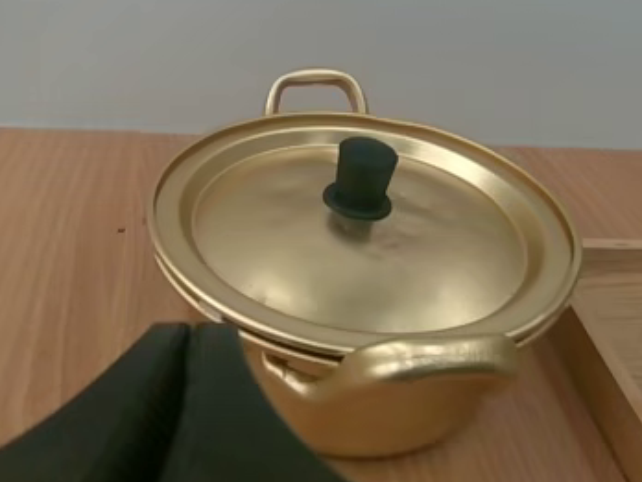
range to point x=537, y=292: 25.5 centimetres
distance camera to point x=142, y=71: 45.0 centimetres
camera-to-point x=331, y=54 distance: 45.8 centimetres
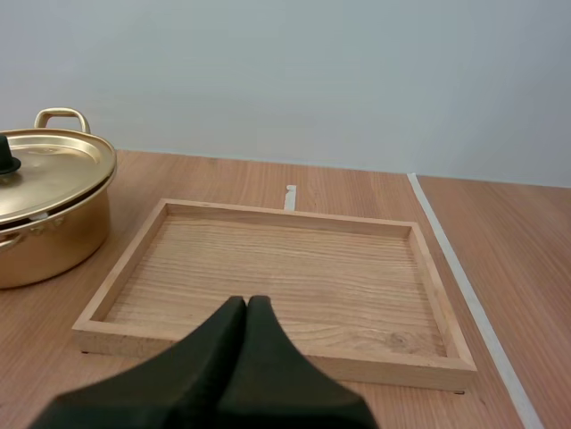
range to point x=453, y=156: 45.8 centimetres
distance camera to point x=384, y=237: 34.4 centimetres
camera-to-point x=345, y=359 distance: 21.7 centimetres
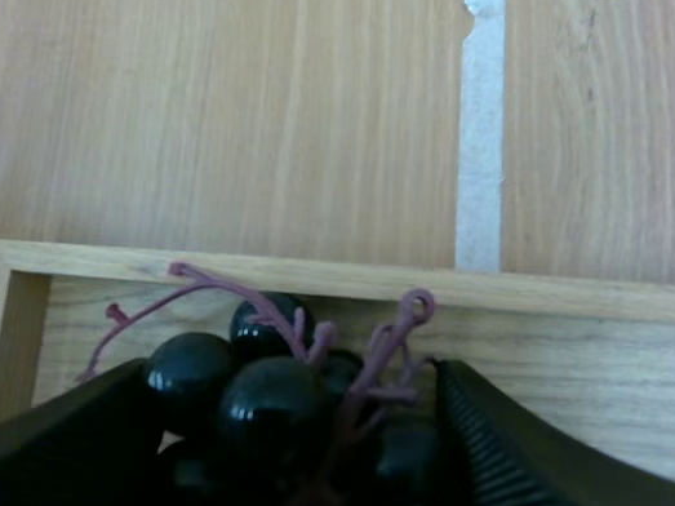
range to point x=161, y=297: 13.9 centimetres
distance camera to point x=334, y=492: 9.4 centimetres
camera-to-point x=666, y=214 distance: 12.3 centimetres
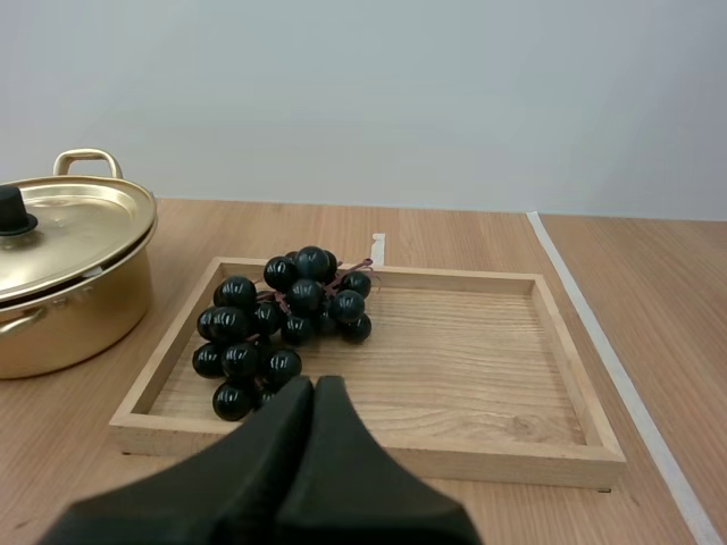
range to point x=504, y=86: 39.8 centimetres
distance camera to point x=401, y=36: 37.9 centimetres
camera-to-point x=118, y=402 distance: 26.3 centimetres
